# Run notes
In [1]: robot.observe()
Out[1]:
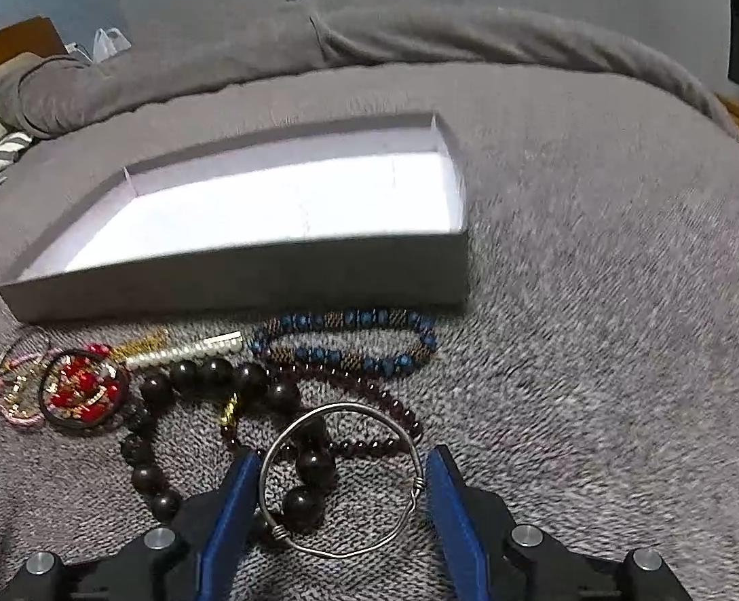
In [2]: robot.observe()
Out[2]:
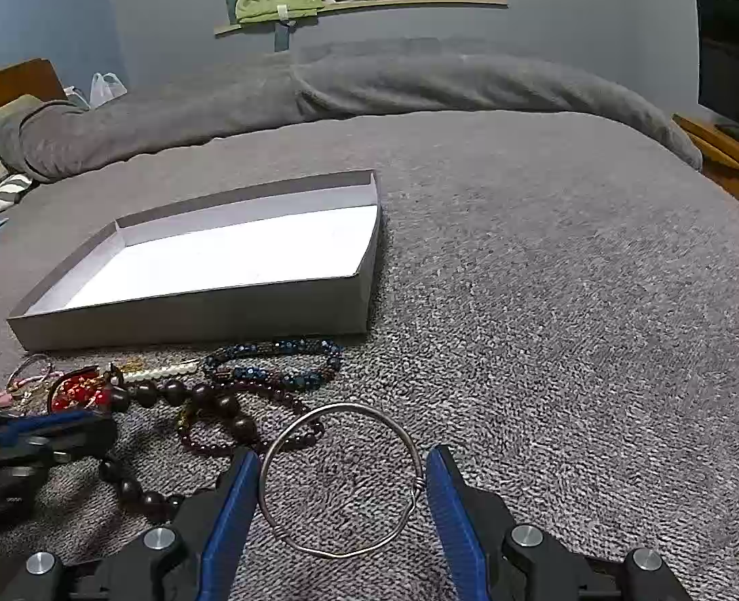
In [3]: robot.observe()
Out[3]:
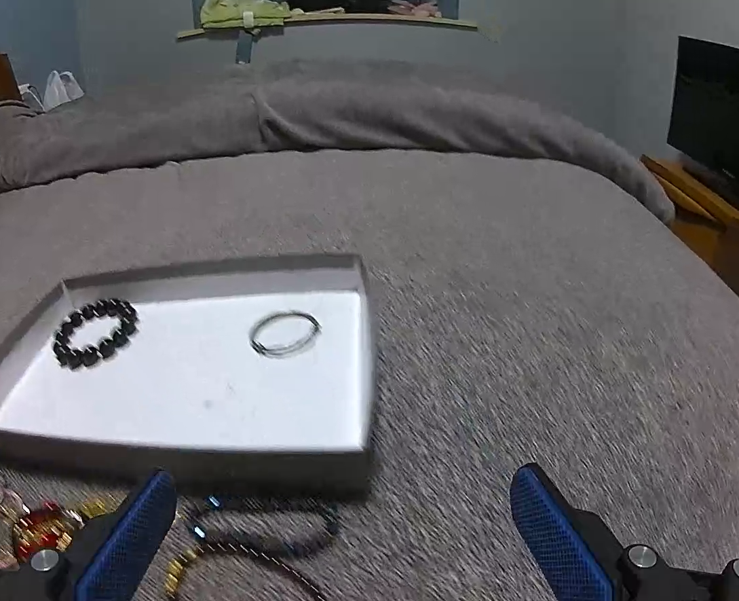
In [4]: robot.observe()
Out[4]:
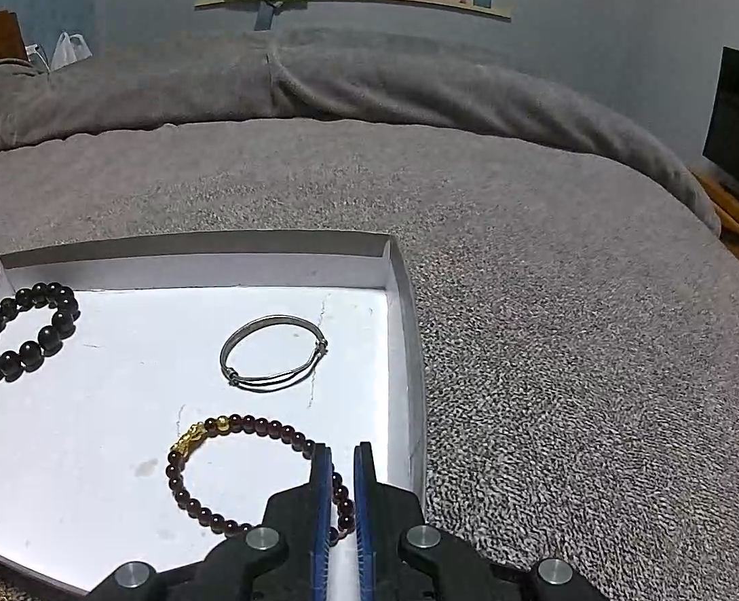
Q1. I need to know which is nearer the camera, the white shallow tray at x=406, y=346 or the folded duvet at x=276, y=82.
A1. white shallow tray

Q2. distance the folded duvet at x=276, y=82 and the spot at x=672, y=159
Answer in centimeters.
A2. 70.1

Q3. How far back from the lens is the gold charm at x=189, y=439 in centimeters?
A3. 14.7

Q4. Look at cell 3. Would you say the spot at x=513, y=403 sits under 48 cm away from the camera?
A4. yes

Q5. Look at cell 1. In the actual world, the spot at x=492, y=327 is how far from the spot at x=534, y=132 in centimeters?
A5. 26.7

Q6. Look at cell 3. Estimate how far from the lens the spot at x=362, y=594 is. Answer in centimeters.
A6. 15.7

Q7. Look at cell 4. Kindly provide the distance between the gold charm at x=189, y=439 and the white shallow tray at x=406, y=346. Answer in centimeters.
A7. 9.5

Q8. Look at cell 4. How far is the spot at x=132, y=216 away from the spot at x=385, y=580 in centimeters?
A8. 37.1

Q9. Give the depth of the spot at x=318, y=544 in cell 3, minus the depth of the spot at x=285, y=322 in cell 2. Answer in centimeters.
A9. -5.3

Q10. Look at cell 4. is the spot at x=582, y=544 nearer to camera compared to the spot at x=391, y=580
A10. no

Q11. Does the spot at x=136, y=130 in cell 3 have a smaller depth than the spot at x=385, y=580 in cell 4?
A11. no

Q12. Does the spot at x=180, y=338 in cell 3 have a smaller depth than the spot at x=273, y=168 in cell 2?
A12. yes

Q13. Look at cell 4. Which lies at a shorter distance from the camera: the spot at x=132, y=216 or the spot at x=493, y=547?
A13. spot at x=493, y=547

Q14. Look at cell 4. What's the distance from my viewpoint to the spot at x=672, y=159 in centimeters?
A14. 57.7

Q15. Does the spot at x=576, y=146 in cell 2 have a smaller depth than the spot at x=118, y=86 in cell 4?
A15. yes

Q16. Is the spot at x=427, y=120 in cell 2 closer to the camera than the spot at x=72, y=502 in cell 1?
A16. no

